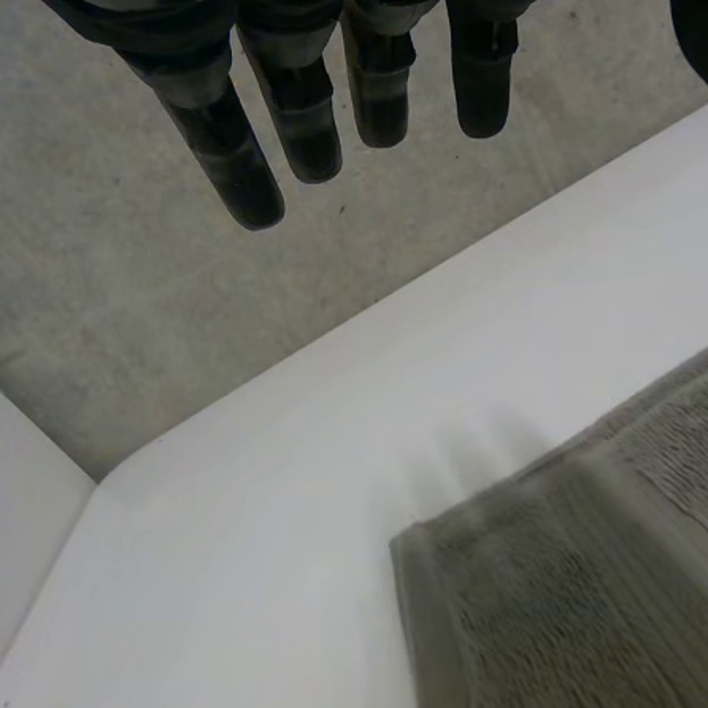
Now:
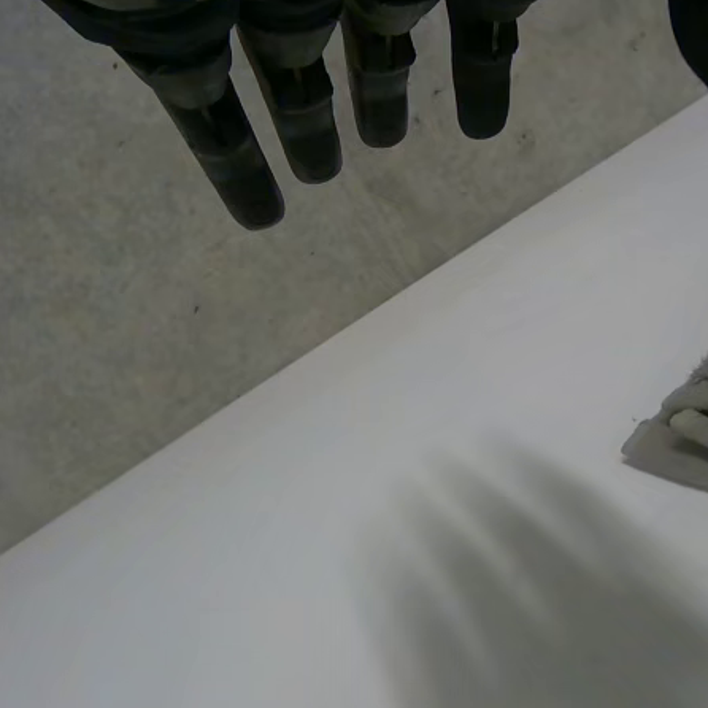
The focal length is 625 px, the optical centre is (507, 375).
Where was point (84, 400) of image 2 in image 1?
[236, 295]
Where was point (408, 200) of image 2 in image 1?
[557, 105]
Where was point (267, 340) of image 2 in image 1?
[407, 245]
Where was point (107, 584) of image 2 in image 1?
[281, 469]
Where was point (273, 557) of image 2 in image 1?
[467, 455]
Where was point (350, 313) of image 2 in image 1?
[489, 223]
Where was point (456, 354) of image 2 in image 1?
[633, 265]
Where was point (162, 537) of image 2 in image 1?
[330, 429]
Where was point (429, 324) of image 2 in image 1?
[589, 235]
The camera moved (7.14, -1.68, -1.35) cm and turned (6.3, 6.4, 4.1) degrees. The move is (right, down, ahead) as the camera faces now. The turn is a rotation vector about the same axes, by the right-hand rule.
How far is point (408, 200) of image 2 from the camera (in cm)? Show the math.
In image 1: (557, 105)
Lens distortion: small
With the camera's turn undone = (557, 105) rotated by (-6.3, -6.4, -4.1) degrees = (470, 183)
Disparity in x = 470 - 408 = 62 px
Pixels from centre = 470 - 507 = -37 px
Depth = (focal length * move right - pixels from centre * move ahead) / disparity = (625 * 7.14 - (-37) * (-1.35)) / 62 = (4462.5 - 49.95) / 62 = 4412.55 / 62 = 71.2 cm
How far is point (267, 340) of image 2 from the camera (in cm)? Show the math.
In image 1: (407, 245)
Lens distortion: small
With the camera's turn undone = (407, 245) rotated by (-6.3, -6.4, -4.1) degrees = (329, 323)
Disparity in x = 329 - 267 = 62 px
Pixels from centre = 329 - 507 = -178 px
Depth = (focal length * move right - pixels from centre * move ahead) / disparity = (625 * 7.14 - (-178) * (-1.35)) / 62 = (4462.5 - 240.3) / 62 = 4222.2 / 62 = 68.1 cm
